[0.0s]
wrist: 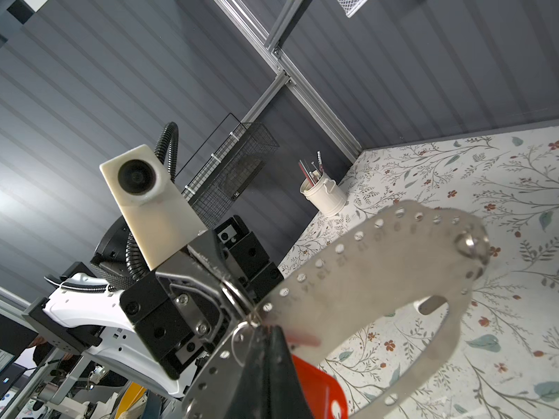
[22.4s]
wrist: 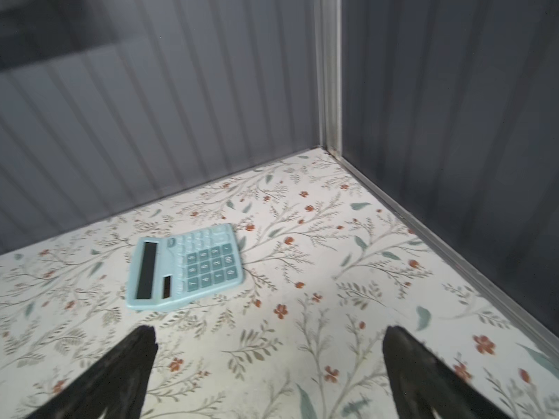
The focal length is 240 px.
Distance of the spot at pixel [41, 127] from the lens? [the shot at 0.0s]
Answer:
~594 millimeters
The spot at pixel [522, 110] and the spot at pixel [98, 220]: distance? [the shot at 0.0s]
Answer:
~1026 millimeters
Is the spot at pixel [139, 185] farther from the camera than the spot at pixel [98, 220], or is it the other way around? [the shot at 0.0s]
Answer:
The spot at pixel [98, 220]
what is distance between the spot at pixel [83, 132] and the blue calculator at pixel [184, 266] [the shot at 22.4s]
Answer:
~328 millimeters
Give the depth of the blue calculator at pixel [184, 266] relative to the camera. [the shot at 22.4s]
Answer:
~329 millimeters
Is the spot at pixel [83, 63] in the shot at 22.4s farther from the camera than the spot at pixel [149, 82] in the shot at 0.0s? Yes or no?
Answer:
No
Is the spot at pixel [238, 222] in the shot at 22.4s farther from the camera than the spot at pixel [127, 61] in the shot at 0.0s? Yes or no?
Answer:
No
